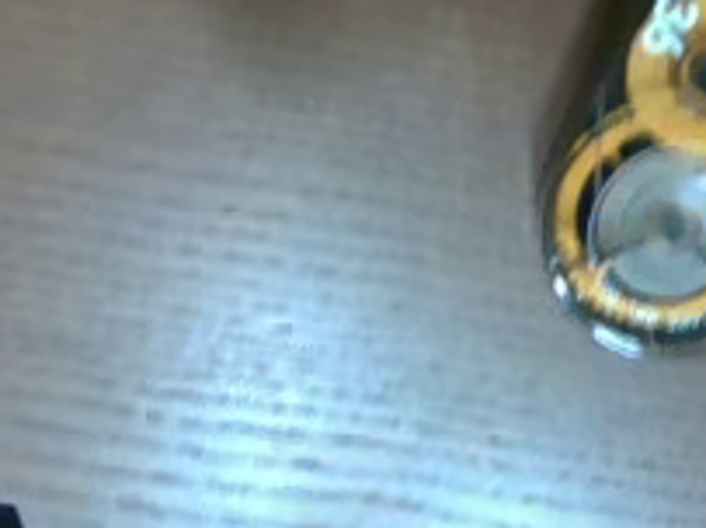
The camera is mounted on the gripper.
Question: Say the depth of the spot at pixel (81, 64).
Answer: roughly 20.3 cm

Question: Tell me how far into the scene the spot at pixel (380, 15) sits, measured from the camera.
Answer: roughly 19.6 cm

Question: how far away is the spot at pixel (241, 255) from the camera in this shot
Answer: roughly 21.0 cm

Question: Give me the depth of the spot at pixel (394, 126).
Answer: roughly 20.2 cm

Question: I'm wondering how far the spot at pixel (620, 453) is from the spot at pixel (380, 15).
Answer: roughly 9.5 cm

Question: How far into the scene is the spot at pixel (74, 133), counting from the camera?
Answer: roughly 20.6 cm

Question: Looking at this photo, what's the depth of the spot at pixel (620, 453)?
Answer: roughly 21.6 cm

